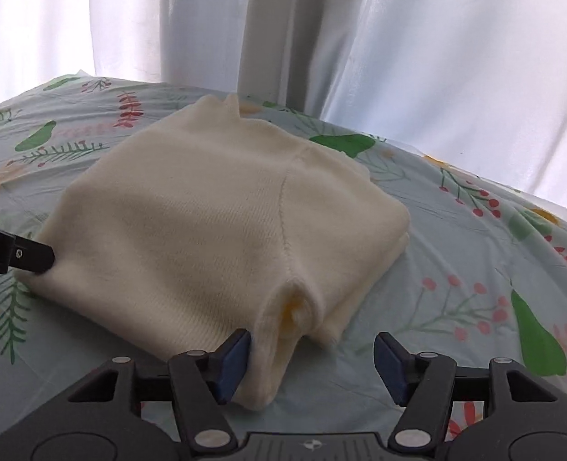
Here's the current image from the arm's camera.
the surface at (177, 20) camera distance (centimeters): 45.8
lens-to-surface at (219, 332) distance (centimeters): 14.7
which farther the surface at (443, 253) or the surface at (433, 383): surface at (443, 253)
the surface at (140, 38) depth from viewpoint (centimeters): 52.1
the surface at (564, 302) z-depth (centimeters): 22.4
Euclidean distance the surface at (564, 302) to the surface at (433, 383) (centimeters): 26.4
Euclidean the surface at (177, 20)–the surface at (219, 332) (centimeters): 51.8
